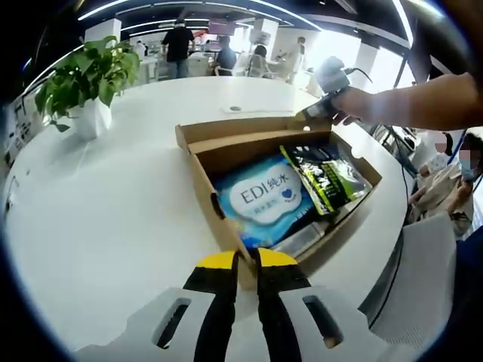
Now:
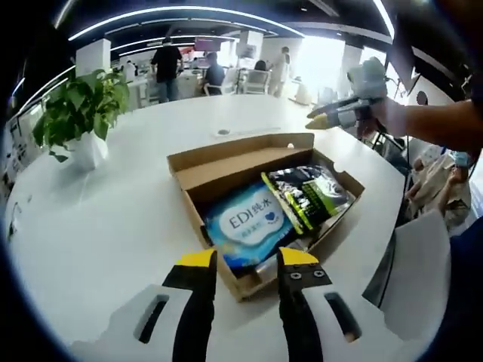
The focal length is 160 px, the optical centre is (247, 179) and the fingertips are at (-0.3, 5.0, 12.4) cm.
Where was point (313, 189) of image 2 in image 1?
[333, 170]
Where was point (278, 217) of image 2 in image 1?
[295, 195]
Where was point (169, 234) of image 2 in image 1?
[176, 207]
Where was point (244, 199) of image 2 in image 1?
[258, 172]
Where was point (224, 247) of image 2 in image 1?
[234, 224]
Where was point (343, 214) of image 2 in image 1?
[361, 201]
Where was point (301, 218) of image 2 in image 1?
[322, 198]
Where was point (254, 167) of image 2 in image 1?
[274, 138]
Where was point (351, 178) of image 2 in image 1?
[369, 165]
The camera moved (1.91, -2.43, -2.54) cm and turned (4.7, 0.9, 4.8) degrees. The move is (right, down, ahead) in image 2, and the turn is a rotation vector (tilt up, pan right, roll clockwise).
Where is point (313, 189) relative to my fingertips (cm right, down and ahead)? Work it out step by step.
Same point in image 1: (333, 170)
Lens distortion: too large to triangulate
Depth by eye: about 26.0 cm
Right of the camera: about 11.4 cm
Down from the camera: about 1.7 cm
From the fingertips = (right, down, depth) - fingertips = (11.4, 1.7, 26.0) - (-0.3, 5.0, 12.4) = (11.7, -3.3, 13.6) cm
If I closed now, would that point be between the fingertips? no
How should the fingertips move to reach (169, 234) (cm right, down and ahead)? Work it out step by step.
Same point in image 1: (176, 207)
Lens distortion: too large to triangulate
Depth by eye: about 24.1 cm
Right of the camera: about -13.6 cm
Down from the camera: about 9.6 cm
From the fingertips = (right, down, depth) - fingertips = (-13.6, 9.6, 24.1) - (-0.3, 5.0, 12.4) = (-13.3, 4.6, 11.7) cm
If I closed now, would that point be between the fingertips? no
